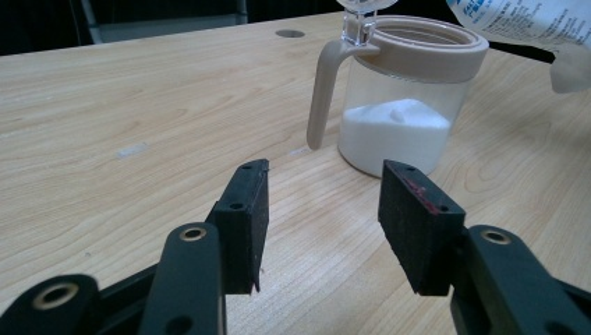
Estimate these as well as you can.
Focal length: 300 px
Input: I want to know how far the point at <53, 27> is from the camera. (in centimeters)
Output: 124 centimeters.
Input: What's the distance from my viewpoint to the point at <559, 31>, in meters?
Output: 0.23 meters.
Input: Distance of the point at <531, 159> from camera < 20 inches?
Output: Yes.
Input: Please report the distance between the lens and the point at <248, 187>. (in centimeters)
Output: 8 centimeters.
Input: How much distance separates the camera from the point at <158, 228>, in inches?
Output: 7 inches.
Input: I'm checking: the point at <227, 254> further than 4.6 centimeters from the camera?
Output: Yes.
